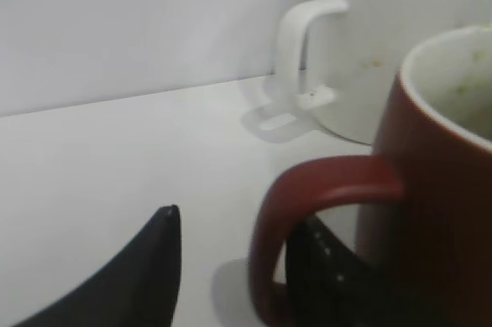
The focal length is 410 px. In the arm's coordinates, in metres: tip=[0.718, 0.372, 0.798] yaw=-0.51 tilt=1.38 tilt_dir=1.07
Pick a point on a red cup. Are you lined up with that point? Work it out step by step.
Red cup: pixel (442, 208)
Where the gripper would land if lowered vertically: (238, 324)
Error right in the picture ≈ 0.045 m
Error up in the picture ≈ -0.017 m (measured parallel to the ground, though from here the point appears above the landing spot)
Picture right, in the arm's axes = (cos(yaw), sin(yaw)) = (cos(-0.51), sin(-0.51)) = (0.873, -0.488)
Picture up, in the arm's axes = (-sin(yaw), cos(yaw)) = (0.488, 0.873)
Move = error right × picture right + error up × picture up = 0.045 × (0.873, -0.488) + (-0.017) × (0.488, 0.873) = (0.031, -0.037) m
Target = tip + move = (0.718, 0.372) + (0.031, -0.037) = (0.749, 0.335) m
Length of the move = √(0.031² + (-0.037)²) = 0.048 m
Lined up (within 0.02 m)? 0.048 ≥ 0.02, so no
